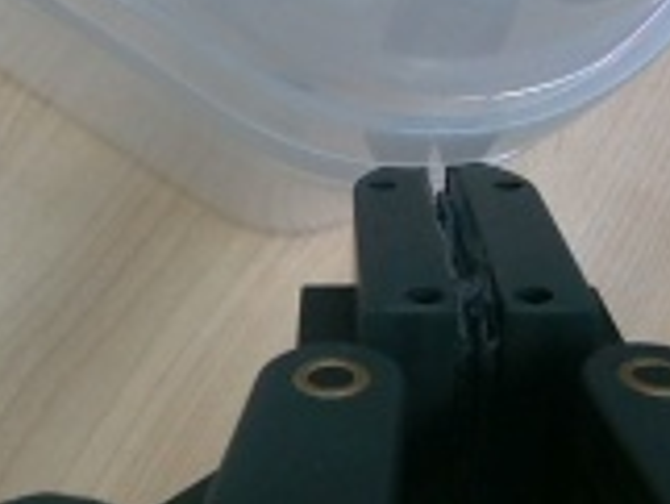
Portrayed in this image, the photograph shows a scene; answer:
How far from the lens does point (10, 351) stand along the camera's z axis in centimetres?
20.0

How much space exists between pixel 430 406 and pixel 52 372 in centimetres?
13.5

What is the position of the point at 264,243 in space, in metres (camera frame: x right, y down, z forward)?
(-0.016, -0.002, 0.211)

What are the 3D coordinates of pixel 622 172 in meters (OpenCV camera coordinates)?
(0.073, -0.020, 0.228)

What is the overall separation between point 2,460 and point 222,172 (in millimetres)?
78

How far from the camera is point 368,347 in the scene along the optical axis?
0.087 metres

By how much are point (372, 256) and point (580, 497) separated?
1.26 inches

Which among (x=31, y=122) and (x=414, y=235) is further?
(x=31, y=122)

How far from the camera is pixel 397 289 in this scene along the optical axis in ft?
0.293

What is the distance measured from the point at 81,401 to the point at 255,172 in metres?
0.064

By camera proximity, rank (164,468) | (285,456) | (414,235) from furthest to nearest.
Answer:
(164,468) → (414,235) → (285,456)

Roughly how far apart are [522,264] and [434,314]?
0.013 meters

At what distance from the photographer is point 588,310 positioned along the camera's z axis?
0.278 ft

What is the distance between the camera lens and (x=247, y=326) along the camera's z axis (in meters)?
0.209

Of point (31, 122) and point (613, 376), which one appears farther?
point (31, 122)

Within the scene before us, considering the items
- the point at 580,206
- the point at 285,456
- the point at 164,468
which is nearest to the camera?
the point at 285,456

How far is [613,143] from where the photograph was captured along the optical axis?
0.228 metres

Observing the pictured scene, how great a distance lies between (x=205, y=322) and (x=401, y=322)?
0.127 m

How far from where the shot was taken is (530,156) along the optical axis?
0.224 metres

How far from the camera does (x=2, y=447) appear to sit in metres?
0.198

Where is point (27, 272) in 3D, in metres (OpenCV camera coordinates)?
(-0.068, 0.005, 0.202)

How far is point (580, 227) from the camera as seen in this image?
0.224 meters
